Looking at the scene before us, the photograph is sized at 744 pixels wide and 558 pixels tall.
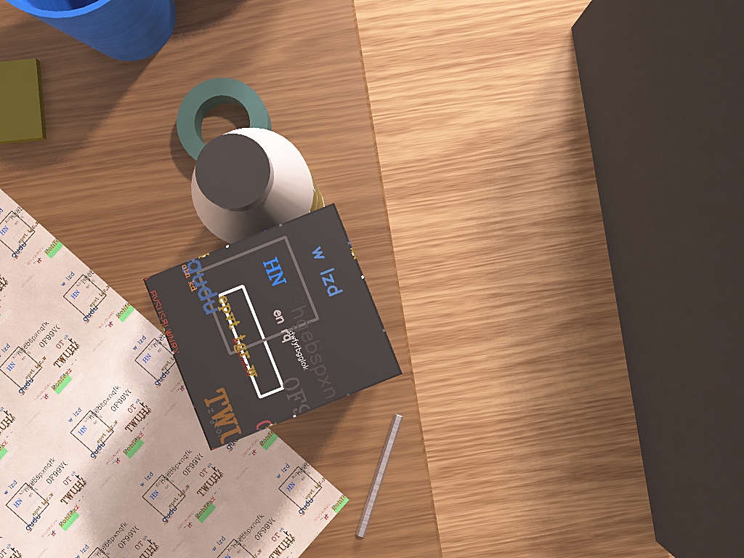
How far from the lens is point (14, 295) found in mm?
500

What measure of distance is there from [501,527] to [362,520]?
0.846 metres

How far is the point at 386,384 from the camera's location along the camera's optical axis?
0.499 meters

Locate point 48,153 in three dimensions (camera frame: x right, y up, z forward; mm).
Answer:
(-193, 75, 502)

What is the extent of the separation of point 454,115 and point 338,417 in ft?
2.868

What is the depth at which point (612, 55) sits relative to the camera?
1.122m

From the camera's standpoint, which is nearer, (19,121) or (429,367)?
(19,121)

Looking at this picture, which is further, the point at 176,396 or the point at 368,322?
the point at 176,396

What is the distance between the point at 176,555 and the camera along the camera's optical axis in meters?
0.497

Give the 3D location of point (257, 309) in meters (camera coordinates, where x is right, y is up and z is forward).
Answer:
(-0.041, -0.011, 0.303)

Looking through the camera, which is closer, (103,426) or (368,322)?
(368,322)

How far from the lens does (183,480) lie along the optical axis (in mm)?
498

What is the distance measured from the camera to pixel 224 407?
0.303 meters

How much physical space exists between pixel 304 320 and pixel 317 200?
141mm

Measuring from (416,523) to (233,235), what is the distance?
0.223m

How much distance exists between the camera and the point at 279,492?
498 millimetres

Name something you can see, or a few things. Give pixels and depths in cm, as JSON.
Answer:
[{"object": "box", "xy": [272, 326], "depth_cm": 30.3}, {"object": "bottle", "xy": [251, 184], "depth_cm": 33.4}]

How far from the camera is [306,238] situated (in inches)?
11.97
